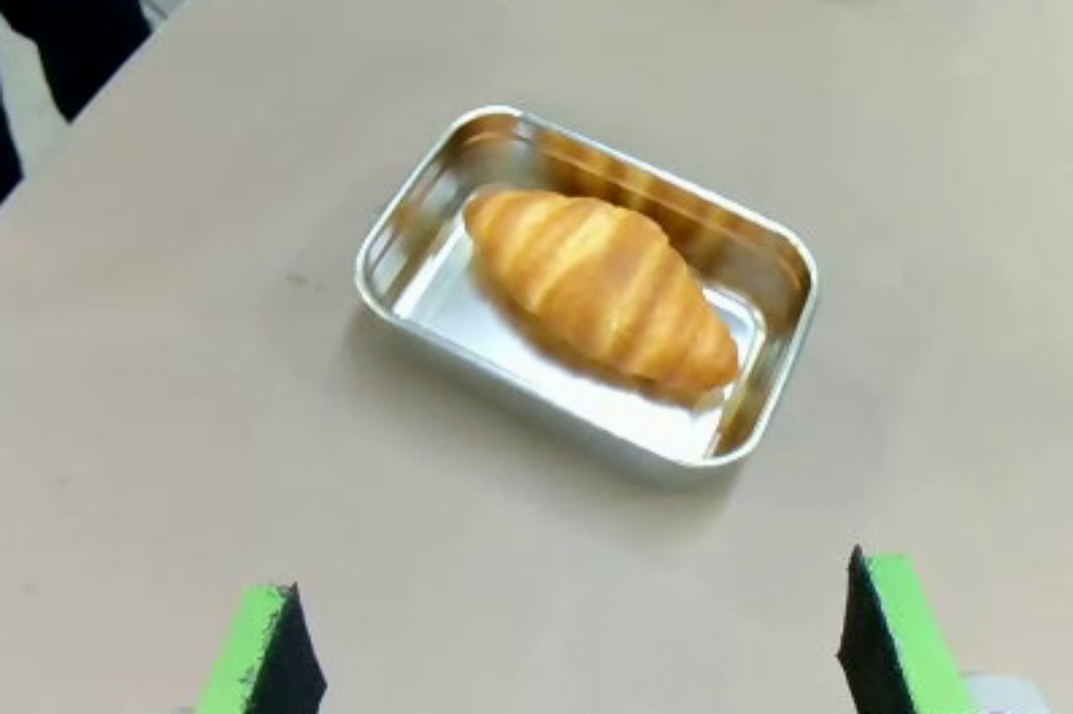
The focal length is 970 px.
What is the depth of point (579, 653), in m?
0.398
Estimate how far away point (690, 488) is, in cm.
44.0
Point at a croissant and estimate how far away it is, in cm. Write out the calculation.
Position in the image: (585, 266)
Endpoints: (465, 214), (734, 348)
Size in the image = sqrt((734 - 465)^2 + (348 - 214)^2) = 301 px
Physical size: about 14.3 cm
Distance = focal length * physical size / size in the image = 970 * 14.3 / 301 = 46.1 cm
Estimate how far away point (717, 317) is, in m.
0.459
